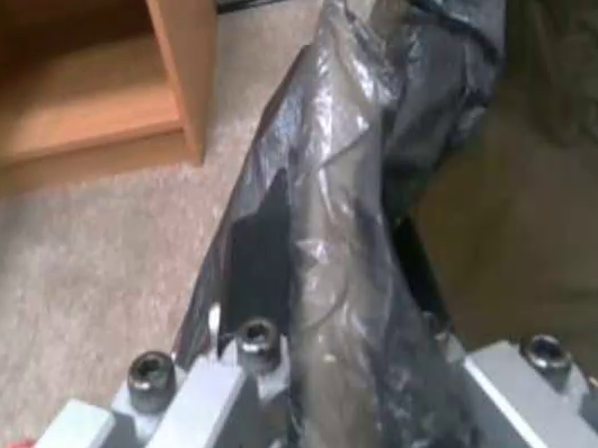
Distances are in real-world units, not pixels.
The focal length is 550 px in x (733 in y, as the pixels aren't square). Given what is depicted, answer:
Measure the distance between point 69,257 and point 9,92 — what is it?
340 millimetres

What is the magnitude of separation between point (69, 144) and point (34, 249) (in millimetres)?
151

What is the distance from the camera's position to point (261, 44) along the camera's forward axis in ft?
3.00

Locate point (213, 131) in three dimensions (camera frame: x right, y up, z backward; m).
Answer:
(-0.129, 0.104, -0.813)

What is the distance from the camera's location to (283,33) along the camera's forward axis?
0.93m

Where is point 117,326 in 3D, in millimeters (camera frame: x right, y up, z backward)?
(-209, -89, -625)

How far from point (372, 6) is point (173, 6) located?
0.63 meters

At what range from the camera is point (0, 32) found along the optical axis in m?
0.94

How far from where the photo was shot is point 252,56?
2.940 ft

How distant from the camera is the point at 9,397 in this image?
59.3cm

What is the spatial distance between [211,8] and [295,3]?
0.497ft

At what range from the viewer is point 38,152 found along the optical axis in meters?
0.81

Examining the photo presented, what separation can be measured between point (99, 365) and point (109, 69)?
1.422ft

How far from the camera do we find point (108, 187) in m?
0.77

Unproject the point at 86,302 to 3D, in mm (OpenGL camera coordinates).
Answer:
(-256, -71, -650)

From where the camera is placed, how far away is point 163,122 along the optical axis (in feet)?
2.58

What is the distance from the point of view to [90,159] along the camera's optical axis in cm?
82.8
